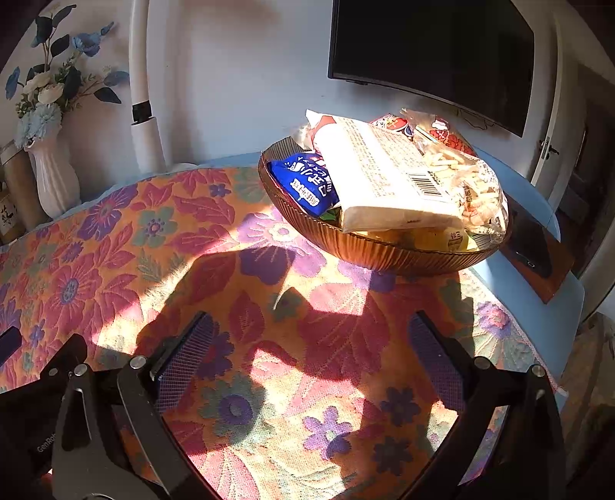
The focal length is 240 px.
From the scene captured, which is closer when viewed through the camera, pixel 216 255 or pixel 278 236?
pixel 216 255

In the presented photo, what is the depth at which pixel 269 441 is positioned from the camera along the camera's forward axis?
10.1 cm

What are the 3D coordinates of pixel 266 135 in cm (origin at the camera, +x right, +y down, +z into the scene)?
(-8.4, -22.6, 43.7)

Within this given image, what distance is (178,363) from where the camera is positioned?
7.5 cm

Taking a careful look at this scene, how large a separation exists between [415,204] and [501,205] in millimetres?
90

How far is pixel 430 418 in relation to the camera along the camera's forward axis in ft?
0.354

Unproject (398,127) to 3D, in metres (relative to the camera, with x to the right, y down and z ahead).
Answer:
(0.107, -0.140, 0.240)

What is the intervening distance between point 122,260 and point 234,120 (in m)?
0.327

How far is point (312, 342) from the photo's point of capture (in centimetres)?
15.3

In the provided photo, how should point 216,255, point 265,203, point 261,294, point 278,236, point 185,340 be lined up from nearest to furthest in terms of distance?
point 185,340
point 261,294
point 216,255
point 278,236
point 265,203

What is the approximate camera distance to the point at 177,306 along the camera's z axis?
0.545 ft

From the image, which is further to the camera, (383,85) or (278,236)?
(383,85)

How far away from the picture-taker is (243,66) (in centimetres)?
32.6

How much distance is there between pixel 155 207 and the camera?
24.9cm

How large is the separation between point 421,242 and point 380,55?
363mm

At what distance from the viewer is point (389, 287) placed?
0.629 feet

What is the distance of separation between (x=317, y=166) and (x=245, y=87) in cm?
29.8
